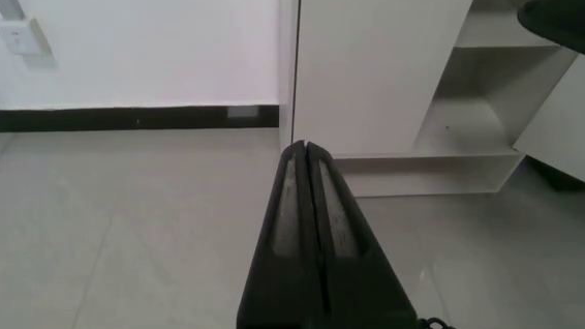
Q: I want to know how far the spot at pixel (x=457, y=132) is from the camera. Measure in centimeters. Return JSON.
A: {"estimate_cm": 66.8}
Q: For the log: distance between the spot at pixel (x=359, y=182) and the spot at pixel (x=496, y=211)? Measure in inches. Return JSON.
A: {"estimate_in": 11.3}
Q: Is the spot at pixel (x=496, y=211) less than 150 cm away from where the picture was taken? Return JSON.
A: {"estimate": true}
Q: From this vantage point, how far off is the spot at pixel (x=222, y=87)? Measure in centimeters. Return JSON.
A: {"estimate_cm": 75.6}
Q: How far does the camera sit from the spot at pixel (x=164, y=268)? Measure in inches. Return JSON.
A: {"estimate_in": 22.4}
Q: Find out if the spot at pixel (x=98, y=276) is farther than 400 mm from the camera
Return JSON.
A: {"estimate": true}
